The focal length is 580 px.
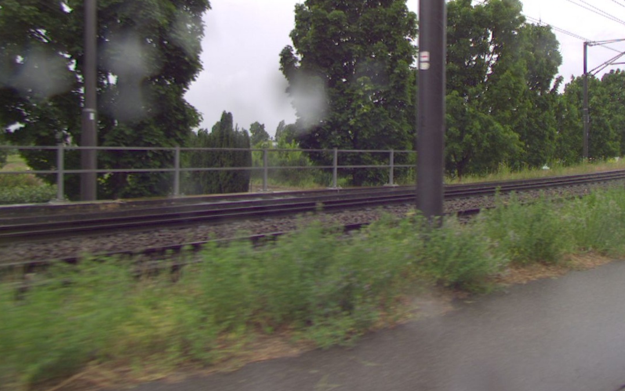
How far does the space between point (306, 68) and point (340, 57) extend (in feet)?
5.38

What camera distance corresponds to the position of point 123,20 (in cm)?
1273

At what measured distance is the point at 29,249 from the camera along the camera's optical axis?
7.25m

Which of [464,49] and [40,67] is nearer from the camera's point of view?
[40,67]

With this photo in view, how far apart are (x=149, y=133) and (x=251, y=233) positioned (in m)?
6.12

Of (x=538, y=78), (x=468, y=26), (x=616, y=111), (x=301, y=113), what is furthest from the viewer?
(x=616, y=111)

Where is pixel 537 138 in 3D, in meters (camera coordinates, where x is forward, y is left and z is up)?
(34.60, -13.71, 3.30)

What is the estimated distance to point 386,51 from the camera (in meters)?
19.6

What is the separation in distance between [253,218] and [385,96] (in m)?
11.2

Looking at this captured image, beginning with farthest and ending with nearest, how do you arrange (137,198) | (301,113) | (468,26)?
(468,26)
(301,113)
(137,198)

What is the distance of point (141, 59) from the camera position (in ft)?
42.5

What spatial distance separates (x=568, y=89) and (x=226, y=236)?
4258cm

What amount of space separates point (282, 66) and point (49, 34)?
8747 mm

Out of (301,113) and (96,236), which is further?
(301,113)

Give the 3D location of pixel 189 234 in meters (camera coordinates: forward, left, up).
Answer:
(8.42, 1.77, -0.53)

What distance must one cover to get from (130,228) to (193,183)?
2185 cm

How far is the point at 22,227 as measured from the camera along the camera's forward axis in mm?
9204

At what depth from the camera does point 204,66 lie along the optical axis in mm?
15522

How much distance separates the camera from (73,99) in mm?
13749

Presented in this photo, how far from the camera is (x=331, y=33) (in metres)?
20.0

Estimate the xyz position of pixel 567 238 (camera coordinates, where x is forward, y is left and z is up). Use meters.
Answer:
(7.05, -3.12, -0.50)

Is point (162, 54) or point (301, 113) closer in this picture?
point (162, 54)

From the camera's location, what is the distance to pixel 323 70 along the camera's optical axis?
20.4m
